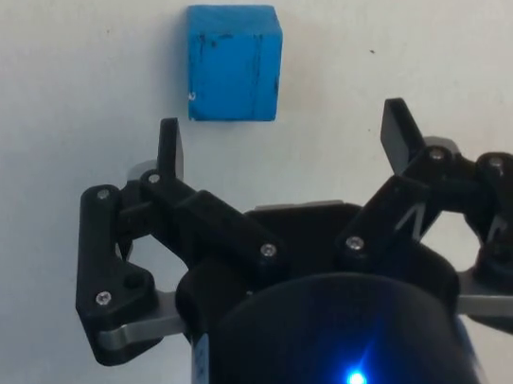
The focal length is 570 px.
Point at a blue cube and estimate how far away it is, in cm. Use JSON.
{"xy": [234, 61], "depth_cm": 30.1}
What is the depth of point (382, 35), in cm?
34.4
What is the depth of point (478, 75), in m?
0.359
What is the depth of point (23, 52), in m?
0.349
